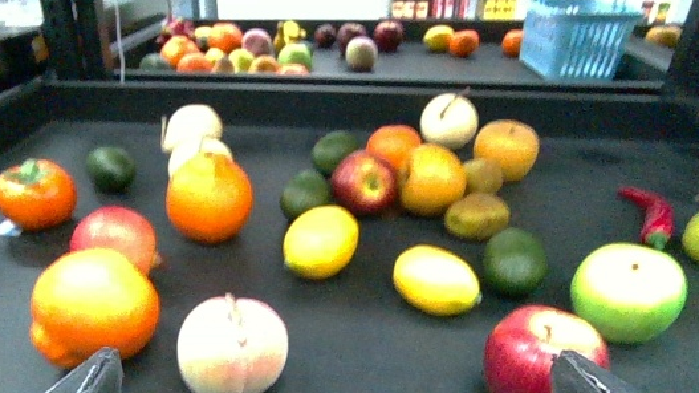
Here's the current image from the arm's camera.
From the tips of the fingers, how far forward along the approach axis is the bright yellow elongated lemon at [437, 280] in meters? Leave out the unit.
0.327

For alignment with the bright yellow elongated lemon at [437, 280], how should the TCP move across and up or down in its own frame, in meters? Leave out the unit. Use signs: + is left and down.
(-0.125, 0.194)

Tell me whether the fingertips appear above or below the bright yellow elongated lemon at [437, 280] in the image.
below

